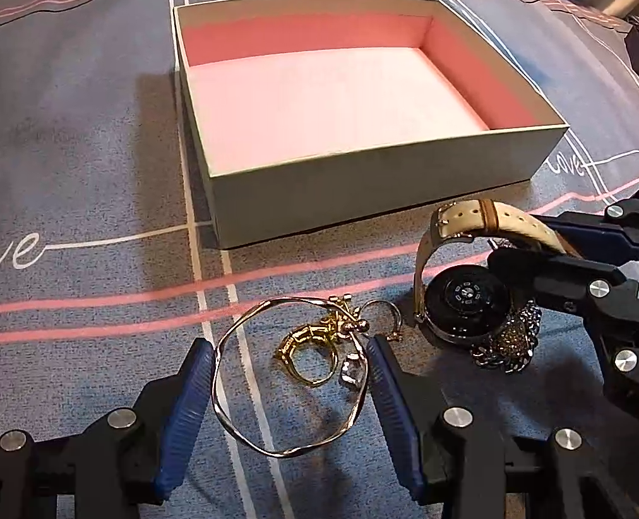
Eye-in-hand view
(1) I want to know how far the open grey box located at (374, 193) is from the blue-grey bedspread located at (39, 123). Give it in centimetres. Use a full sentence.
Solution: The blue-grey bedspread located at (39, 123) lies at a distance from the open grey box located at (374, 193) of about 20.9 cm.
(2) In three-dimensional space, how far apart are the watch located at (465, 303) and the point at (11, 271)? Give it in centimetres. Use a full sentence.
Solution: The straight-line distance between the watch located at (465, 303) and the point at (11, 271) is 21.2 cm.
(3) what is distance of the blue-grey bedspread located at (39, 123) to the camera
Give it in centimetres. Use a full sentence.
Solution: The camera sees the blue-grey bedspread located at (39, 123) at a depth of 18.7 cm.
